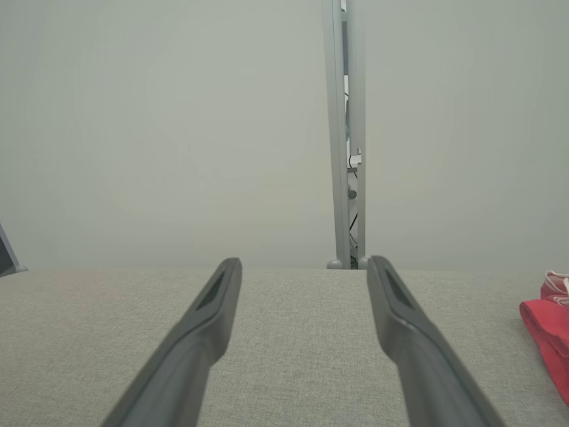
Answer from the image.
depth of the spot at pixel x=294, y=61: 60.6 centimeters
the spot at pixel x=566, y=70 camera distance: 50.8 centimeters
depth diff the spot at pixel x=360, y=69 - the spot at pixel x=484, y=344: 31.2 centimeters
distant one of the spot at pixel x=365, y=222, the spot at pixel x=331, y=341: the spot at pixel x=365, y=222
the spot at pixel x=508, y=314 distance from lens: 31.2 centimeters
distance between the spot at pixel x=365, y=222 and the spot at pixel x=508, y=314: 40.4 centimeters
